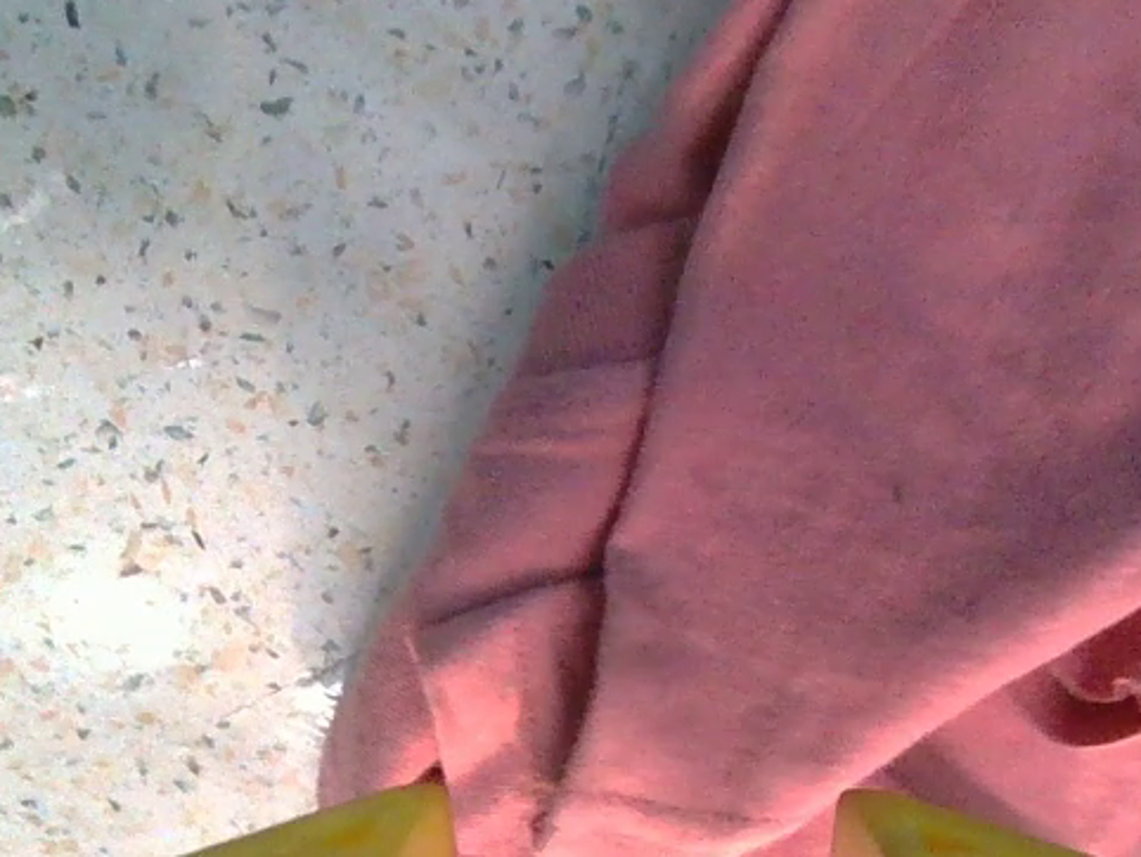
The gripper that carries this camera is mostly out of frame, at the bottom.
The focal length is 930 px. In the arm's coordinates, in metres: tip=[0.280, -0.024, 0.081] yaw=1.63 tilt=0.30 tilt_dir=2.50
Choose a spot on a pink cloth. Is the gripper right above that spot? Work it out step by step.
Pink cloth: pixel (940, 417)
Spot straight below the gripper: (581, 662)
Error right in the picture ≈ 0.056 m
Error up in the picture ≈ 0.034 m
Picture right, in the arm's axes = (cos(yaw), sin(yaw)) = (cos(1.63), sin(1.63)) = (-0.059, 0.998)
Picture up, in the arm's axes = (-sin(yaw), cos(yaw)) = (-0.998, -0.059)
Move = error right × picture right + error up × picture up = 0.056 × (-0.059, 0.998) + 0.034 × (-0.998, -0.059) = (-0.037, 0.054) m
New position = tip + move = (0.280, -0.024) + (-0.037, 0.054) = (0.243, 0.030) m
Distance to move = √((-0.037)² + 0.054²) = 0.065 m
Lined up (within 0.02 m)? 0.065 ≥ 0.02, so no
